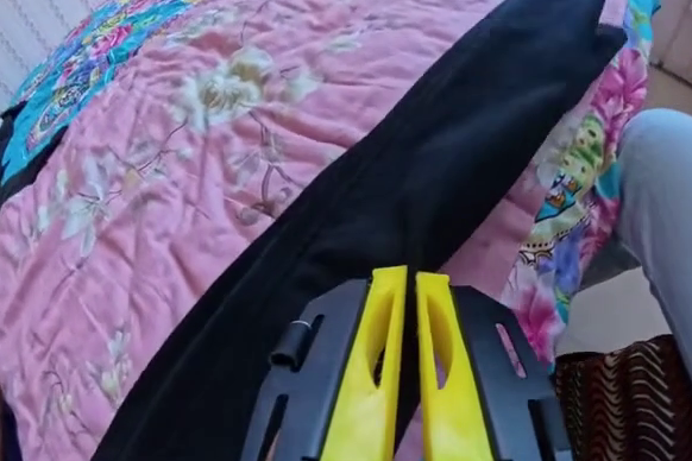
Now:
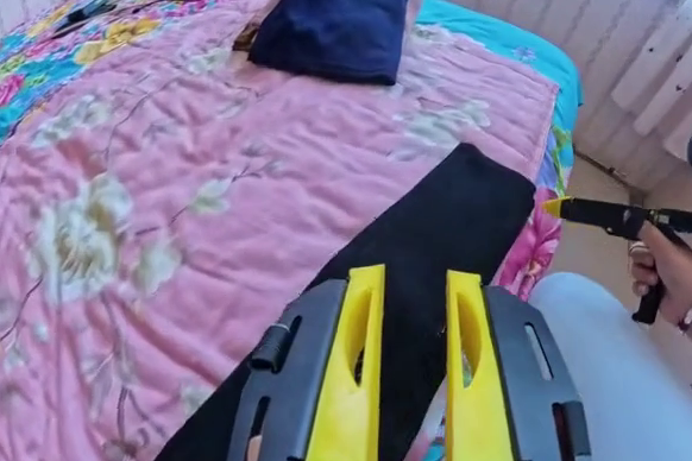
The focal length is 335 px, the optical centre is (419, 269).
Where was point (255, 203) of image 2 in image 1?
[382, 41]
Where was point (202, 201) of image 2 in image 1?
[337, 45]
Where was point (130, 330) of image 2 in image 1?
[278, 128]
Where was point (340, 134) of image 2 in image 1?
[444, 4]
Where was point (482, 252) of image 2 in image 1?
[575, 67]
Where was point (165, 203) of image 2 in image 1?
[304, 52]
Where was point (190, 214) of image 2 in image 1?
[328, 53]
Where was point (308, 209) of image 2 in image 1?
[426, 43]
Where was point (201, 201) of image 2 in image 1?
[336, 46]
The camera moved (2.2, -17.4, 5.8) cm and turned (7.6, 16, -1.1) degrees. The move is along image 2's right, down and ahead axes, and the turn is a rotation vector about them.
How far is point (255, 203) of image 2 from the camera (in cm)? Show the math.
Same point in image 1: (382, 41)
Lens distortion: too large to triangulate
Estimated depth ≈ 32.2 cm
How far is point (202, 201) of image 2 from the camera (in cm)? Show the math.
Same point in image 1: (337, 45)
Lens distortion: too large to triangulate
Estimated depth ≈ 31.1 cm
